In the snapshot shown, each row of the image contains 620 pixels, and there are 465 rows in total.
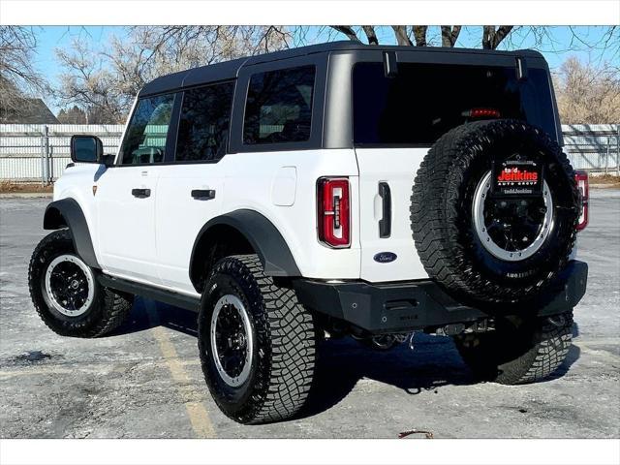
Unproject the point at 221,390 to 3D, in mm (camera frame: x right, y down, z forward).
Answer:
(-511, 913, 4910)

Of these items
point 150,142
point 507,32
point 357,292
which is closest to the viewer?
point 357,292

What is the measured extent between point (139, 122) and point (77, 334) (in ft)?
6.23

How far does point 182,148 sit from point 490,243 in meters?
2.36

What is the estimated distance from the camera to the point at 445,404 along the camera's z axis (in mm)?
5227

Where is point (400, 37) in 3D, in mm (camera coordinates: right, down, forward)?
(2515, -5420, 23641)

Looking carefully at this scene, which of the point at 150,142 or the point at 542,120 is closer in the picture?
the point at 542,120

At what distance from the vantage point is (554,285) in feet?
15.7

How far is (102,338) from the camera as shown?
7.12 metres

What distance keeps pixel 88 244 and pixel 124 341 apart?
2.85ft

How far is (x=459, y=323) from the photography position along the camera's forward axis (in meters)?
4.56

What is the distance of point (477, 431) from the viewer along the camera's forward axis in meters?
4.71

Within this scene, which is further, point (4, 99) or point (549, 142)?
point (4, 99)

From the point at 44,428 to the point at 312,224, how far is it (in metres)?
1.93

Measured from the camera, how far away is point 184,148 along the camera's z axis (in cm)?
571

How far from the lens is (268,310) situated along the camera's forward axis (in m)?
4.56

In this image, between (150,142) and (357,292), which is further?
(150,142)

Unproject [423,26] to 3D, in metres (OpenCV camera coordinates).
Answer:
(3.14, -5.69, 23.52)

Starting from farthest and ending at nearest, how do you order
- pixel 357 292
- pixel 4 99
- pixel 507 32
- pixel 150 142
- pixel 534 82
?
pixel 4 99, pixel 507 32, pixel 150 142, pixel 534 82, pixel 357 292

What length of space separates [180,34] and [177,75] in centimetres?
1838

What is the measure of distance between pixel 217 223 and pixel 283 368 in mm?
942

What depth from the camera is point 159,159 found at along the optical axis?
5.99 m

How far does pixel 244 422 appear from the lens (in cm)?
479
